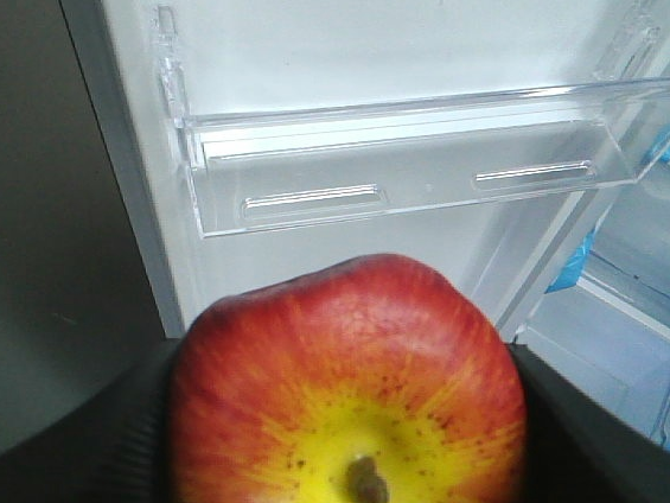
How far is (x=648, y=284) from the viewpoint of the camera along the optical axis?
4.246 ft

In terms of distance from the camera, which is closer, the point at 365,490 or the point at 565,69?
the point at 365,490

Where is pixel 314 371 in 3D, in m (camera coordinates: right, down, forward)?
(-0.003, 0.019, 0.092)

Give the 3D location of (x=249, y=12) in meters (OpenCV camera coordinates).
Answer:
(-0.043, -0.122, 0.299)

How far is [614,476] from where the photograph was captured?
74mm

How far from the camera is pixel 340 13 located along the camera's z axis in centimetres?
31.9

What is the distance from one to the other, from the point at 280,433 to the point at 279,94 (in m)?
0.29

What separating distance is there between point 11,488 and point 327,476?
39mm

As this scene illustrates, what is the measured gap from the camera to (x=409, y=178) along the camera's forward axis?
0.35 m

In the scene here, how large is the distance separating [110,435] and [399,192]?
276mm

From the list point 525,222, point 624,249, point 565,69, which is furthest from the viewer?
point 624,249

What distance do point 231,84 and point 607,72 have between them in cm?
25.1

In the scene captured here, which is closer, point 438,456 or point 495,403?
point 438,456

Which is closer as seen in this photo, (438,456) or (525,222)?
(438,456)

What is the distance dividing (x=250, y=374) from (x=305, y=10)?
0.26 metres

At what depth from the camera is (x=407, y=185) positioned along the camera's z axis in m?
0.35

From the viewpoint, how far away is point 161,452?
10.2 centimetres

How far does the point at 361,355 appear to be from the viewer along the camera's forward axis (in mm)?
94

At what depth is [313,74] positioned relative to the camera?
34.6 centimetres

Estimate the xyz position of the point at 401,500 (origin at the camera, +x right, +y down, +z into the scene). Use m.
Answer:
(0.007, 0.028, 0.066)

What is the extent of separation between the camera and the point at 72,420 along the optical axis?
3.54 inches

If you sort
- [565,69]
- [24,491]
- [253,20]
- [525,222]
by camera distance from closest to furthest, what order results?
[24,491]
[253,20]
[565,69]
[525,222]

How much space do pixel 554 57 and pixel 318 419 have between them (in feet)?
1.23
